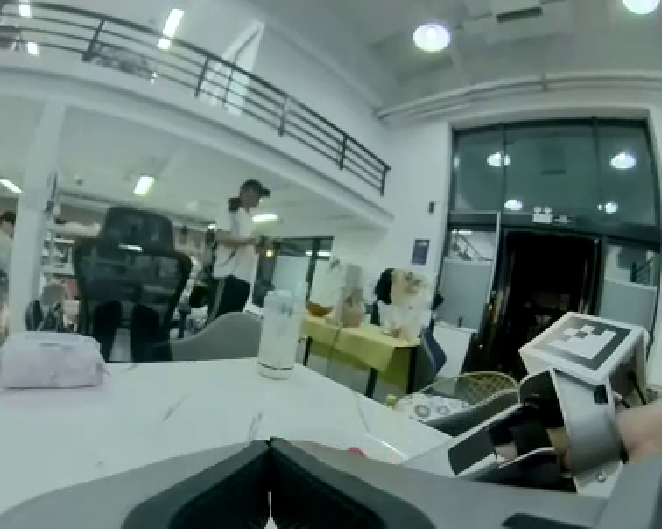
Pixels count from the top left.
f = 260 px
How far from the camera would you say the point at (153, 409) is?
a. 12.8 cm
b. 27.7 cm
b.
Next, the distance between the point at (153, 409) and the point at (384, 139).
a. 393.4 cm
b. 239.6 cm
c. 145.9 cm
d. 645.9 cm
d.
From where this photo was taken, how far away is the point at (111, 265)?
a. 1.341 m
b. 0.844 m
b.
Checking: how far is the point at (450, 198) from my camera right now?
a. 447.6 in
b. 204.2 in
b.
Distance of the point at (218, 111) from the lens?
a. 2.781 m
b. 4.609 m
a.
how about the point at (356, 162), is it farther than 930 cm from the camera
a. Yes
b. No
b.
